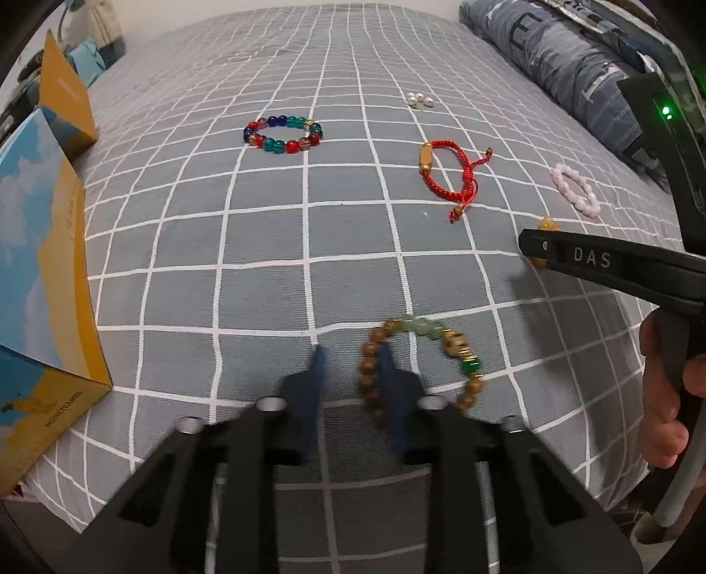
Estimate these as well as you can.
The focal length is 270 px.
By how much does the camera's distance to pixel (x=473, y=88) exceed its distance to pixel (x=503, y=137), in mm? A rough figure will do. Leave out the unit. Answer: 95
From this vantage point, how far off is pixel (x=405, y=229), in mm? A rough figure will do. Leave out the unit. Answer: 151
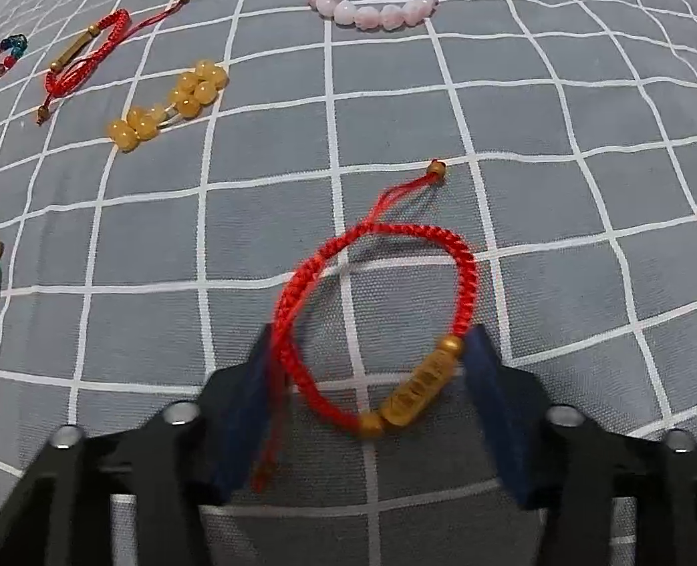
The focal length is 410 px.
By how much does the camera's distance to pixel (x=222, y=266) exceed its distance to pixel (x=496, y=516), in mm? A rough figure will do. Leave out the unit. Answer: 36
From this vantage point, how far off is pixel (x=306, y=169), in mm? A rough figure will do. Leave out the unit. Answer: 141
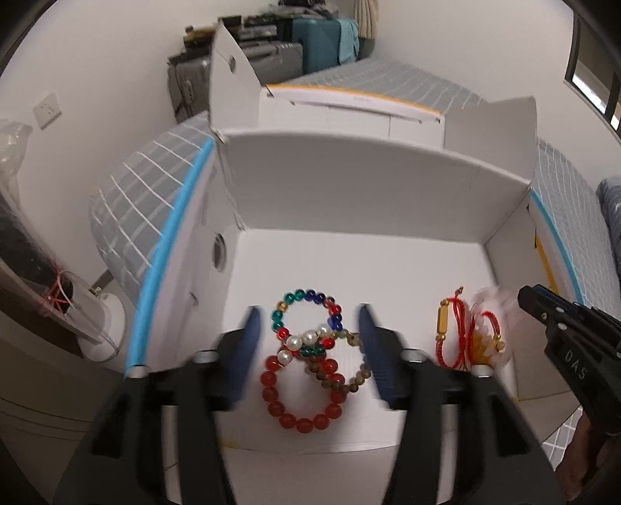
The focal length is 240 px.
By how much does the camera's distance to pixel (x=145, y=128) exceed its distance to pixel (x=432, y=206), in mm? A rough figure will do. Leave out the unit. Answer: 387
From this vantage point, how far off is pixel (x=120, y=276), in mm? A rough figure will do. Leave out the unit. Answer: 254
